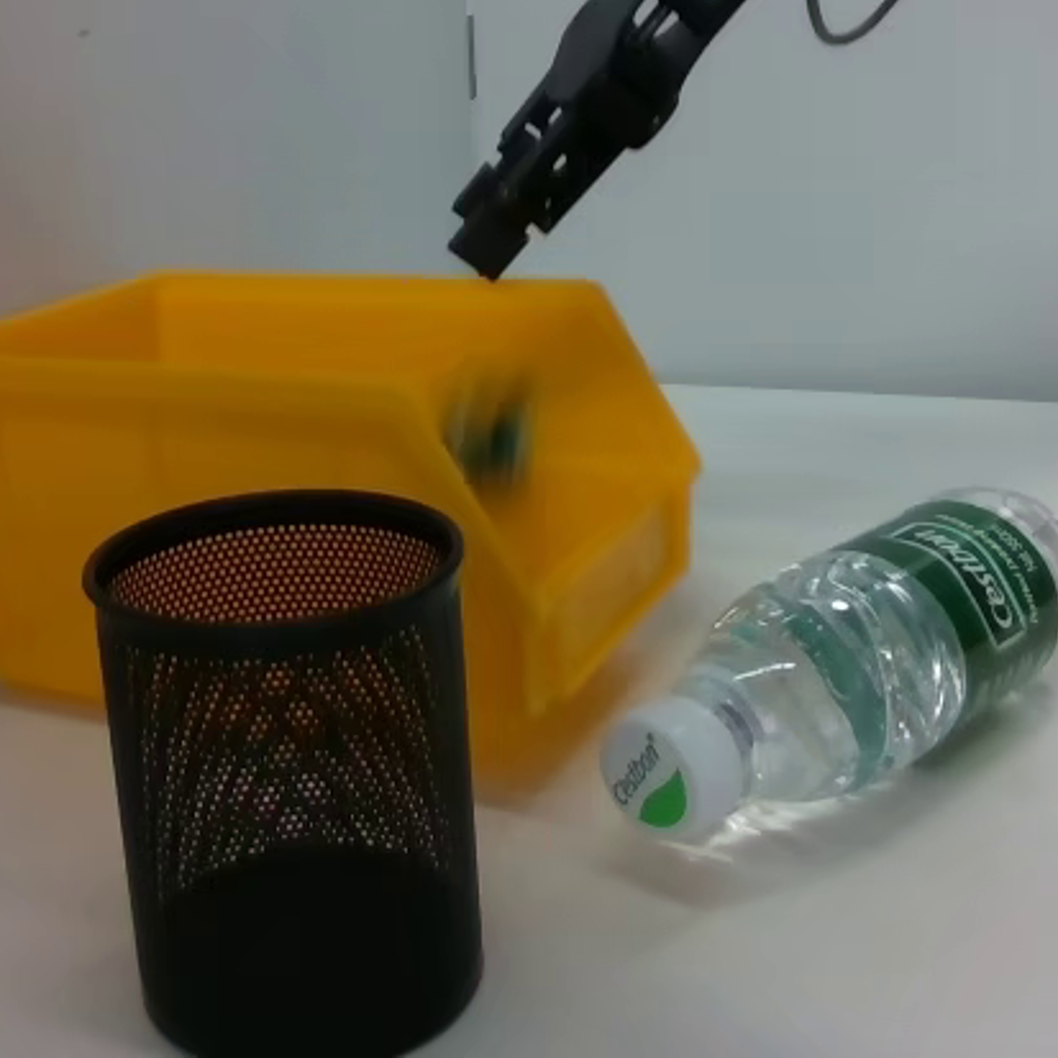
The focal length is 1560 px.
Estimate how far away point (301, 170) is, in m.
0.711
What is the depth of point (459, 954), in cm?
34.4
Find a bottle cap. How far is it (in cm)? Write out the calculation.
Position in the image: (675, 774)
Opposite edges: (625, 717), (726, 818)
Apparent span = sqrt((726 - 625)**2 + (818 - 717)**2) = 143 px
Physical span ~ 3.3 cm
Depth = focal length * physical span / apparent span = 1560 * 3.3 / 143 = 36.0 cm
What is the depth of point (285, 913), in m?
0.325
